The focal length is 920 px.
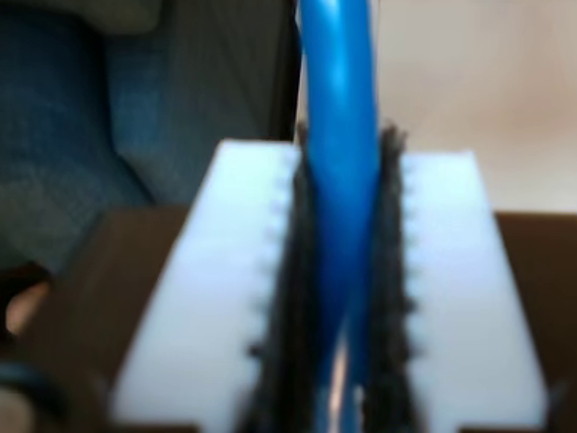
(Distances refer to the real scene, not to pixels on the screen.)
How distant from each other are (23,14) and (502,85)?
113.9cm

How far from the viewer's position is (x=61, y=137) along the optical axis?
43.91 inches

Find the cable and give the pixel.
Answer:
(335, 85)

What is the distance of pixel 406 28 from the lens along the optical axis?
2109 mm

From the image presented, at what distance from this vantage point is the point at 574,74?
6.427ft

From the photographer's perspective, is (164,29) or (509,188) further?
(509,188)

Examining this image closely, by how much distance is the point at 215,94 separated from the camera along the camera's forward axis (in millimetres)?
1447

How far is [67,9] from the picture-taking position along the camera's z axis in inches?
46.73

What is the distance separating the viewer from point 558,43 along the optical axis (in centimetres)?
200.0

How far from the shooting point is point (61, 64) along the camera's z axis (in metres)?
1.157

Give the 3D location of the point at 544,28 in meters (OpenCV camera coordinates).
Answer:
(0.575, -0.424, 2.024)

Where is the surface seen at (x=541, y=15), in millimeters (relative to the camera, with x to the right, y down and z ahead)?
(572, -455, 2039)

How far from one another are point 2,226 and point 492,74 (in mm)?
1198

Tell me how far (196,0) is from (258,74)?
0.372 m

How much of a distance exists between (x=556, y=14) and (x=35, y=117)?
1.334m

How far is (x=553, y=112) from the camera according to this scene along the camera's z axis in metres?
1.934
